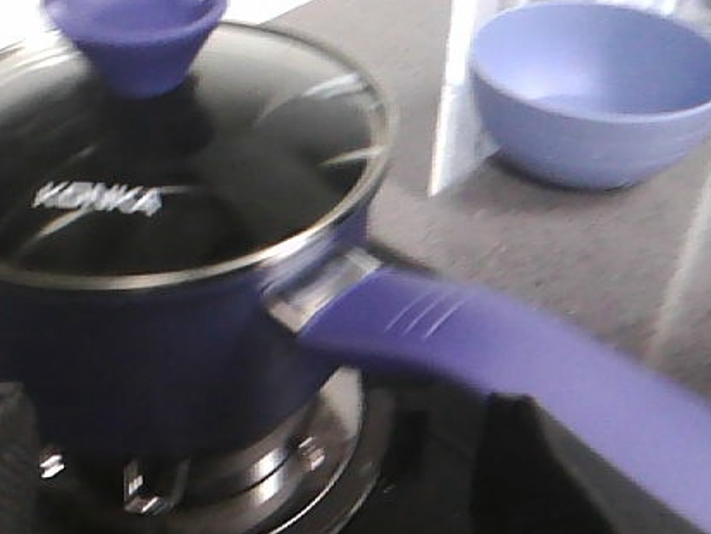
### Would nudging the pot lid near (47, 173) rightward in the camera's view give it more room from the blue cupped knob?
No

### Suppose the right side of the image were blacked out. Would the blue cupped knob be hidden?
No

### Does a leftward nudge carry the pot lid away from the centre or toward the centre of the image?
Away from the centre

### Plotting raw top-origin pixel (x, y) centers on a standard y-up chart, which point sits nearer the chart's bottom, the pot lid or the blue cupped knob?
The blue cupped knob

